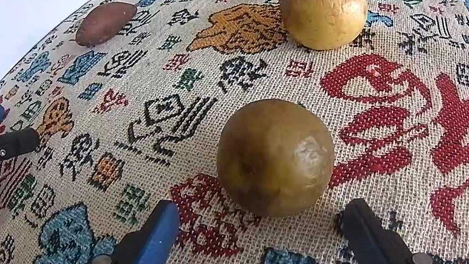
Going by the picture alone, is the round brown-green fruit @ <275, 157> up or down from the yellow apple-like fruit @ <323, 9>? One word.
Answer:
Down.
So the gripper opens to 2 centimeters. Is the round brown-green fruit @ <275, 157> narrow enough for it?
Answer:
No.
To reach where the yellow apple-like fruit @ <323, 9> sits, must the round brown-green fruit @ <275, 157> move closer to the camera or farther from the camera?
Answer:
Farther.
